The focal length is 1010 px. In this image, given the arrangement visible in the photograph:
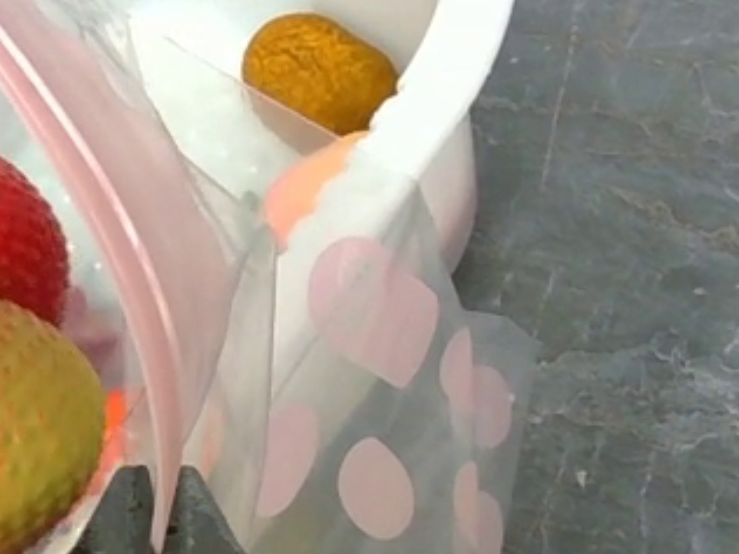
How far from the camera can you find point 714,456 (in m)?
0.343

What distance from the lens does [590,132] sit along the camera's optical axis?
1.322 feet

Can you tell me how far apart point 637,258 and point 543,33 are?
0.104m

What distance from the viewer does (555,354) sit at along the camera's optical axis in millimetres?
369

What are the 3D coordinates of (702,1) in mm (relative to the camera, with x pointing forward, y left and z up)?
(416, -120, 101)

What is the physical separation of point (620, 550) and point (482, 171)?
0.491ft

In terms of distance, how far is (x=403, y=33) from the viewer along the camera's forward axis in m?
0.371

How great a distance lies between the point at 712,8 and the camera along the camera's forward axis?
0.413 metres

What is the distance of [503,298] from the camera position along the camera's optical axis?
1.252ft

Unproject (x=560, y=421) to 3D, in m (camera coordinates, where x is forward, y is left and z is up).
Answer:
(0.358, -0.063, -0.050)

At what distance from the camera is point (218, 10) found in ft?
1.454

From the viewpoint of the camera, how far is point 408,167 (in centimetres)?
23.9

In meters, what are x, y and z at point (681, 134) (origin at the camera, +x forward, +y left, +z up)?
(0.394, -0.108, 0.049)

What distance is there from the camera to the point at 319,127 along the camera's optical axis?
0.383 meters
